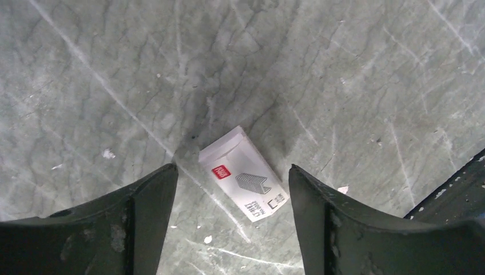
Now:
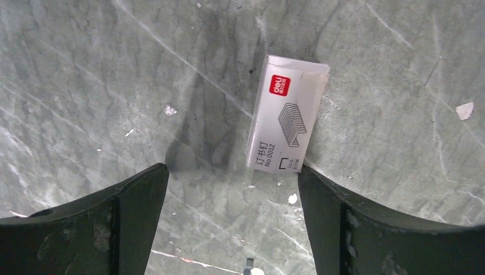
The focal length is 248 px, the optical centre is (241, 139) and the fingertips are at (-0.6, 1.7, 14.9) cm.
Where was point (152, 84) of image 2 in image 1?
[95, 129]
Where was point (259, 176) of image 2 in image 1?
[182, 219]
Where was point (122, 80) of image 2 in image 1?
[61, 119]
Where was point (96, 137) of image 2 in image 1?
[13, 165]
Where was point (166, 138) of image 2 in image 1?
[98, 177]
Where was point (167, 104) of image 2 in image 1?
[106, 148]
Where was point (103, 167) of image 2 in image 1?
[14, 194]
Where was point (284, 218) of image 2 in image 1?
[197, 254]
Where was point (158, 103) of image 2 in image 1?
[97, 146]
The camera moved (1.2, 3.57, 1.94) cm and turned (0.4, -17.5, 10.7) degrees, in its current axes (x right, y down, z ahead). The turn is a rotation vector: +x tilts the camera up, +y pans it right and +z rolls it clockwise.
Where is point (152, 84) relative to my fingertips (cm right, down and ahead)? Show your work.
Match in image 1: (95, 129)
Lens distortion: small
Without the rotation = (95, 129) rotated by (-0.4, 17.5, -10.7) degrees = (184, 149)
Parallax in y = 149 − 84 = 65 px
Pixels from centre = 149 − 139 = 10 px
Depth = (focal length × move down − pixels from centre × move ahead) ÷ parallax = (248 × 3.57 − 10 × 1.94) ÷ 65 = (885.36 − 19.4) ÷ 65 = 865.96 ÷ 65 = 13.3 cm
Right of the camera = (x − centre x) × depth ÷ focal length = (152 − 241) × 13.3 ÷ 248 = -4.8 cm
Down from the camera = (y − centre y) × depth ÷ focal length = (84 − 139) × 13.3 ÷ 248 = -2.9 cm
From the fingertips = (right, down, depth) − fingertips = (-4.8, -2.9, 13.3) − (-0.6, 1.7, 14.9) = (-4.2, -4.6, -1.6) cm
If I closed now, would that point be between the fingertips? no
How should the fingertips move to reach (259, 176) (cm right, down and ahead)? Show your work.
Match in image 1: (182, 219)
Lens distortion: small
Without the rotation = (182, 219) rotated by (-0.4, 17.5, -10.7) degrees = (274, 222)
Parallax in y = 222 − 176 = 46 px
Pixels from centre = 222 − 139 = 83 px
Depth = (focal length × move down − pixels from centre × move ahead) ÷ parallax = (248 × 3.57 − 83 × 1.94) ÷ 46 = (885.36 − 161.02) ÷ 46 = 724.34 ÷ 46 = 15.7 cm
Right of the camera = (x − centre x) × depth ÷ focal length = (259 − 241) × 15.7 ÷ 248 = 1.1 cm
Down from the camera = (y − centre y) × depth ÷ focal length = (176 − 139) × 15.7 ÷ 248 = 2.3 cm
From the fingertips = (right, down, depth) − fingertips = (1.1, 2.3, 15.7) − (-0.6, 1.7, 14.9) = (1.7, 0.6, 0.8) cm
If I closed now, would that point be between the fingertips? yes
